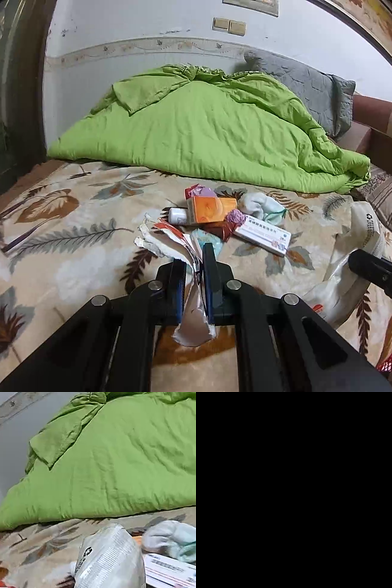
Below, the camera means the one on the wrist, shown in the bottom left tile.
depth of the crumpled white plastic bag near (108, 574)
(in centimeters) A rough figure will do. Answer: 11 centimeters
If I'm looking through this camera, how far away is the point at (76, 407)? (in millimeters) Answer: 789 millimeters
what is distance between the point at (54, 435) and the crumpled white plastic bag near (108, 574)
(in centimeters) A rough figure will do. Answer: 72 centimeters
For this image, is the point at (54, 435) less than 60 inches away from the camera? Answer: Yes
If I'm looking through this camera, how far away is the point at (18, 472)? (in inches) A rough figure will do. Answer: 47 inches
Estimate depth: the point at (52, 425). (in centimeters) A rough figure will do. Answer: 82 centimeters
